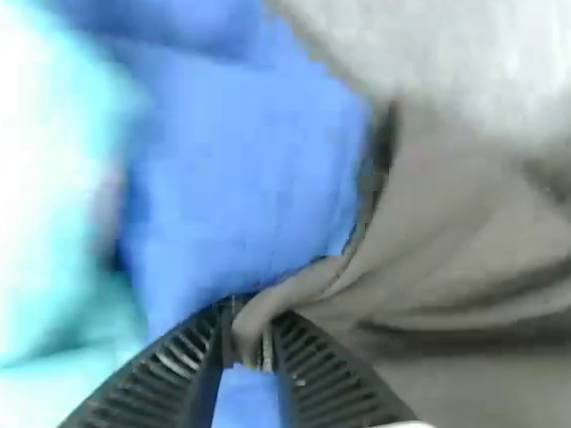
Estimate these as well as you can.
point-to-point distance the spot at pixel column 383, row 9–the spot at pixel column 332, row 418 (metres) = 0.137
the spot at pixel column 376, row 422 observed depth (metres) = 0.079
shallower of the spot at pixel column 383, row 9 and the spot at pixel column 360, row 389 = spot at pixel column 360, row 389
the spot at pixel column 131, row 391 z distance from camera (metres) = 0.088
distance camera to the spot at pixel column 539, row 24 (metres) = 0.161
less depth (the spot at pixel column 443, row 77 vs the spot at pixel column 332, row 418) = spot at pixel column 332, row 418
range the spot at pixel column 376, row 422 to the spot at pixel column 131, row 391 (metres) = 0.046
